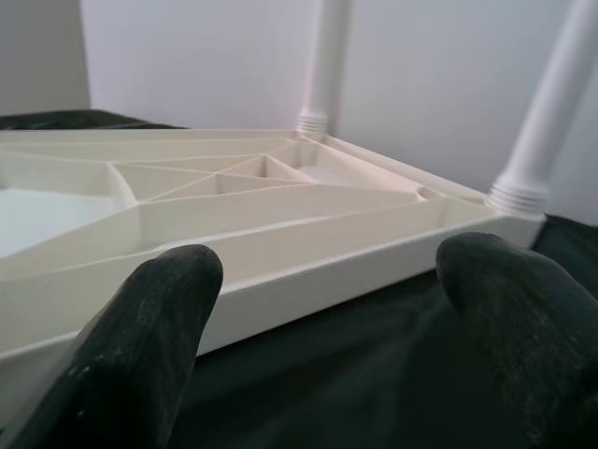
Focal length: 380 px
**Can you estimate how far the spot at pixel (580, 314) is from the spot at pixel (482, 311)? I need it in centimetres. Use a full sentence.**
The distance of the spot at pixel (482, 311) from the spot at pixel (580, 314) is about 2.2 cm.

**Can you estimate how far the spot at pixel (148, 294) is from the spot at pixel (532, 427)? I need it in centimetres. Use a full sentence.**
The distance of the spot at pixel (532, 427) from the spot at pixel (148, 294) is about 7.2 cm.

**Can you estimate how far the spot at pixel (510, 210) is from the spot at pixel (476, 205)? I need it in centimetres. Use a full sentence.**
The distance of the spot at pixel (476, 205) from the spot at pixel (510, 210) is about 5.7 cm.

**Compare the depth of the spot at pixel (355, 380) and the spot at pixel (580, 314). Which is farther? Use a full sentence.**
Between the spot at pixel (580, 314) and the spot at pixel (355, 380), the one that lies farther from the camera is the spot at pixel (355, 380).

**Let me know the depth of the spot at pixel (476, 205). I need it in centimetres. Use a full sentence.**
The distance between the lens and the spot at pixel (476, 205) is 31.7 cm.

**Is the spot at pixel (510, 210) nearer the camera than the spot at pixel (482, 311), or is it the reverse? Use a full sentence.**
In this photo, of the spot at pixel (510, 210) and the spot at pixel (482, 311), the one closer to the camera is the spot at pixel (482, 311).

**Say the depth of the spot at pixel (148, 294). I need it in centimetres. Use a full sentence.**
The spot at pixel (148, 294) is at a depth of 6.8 cm.

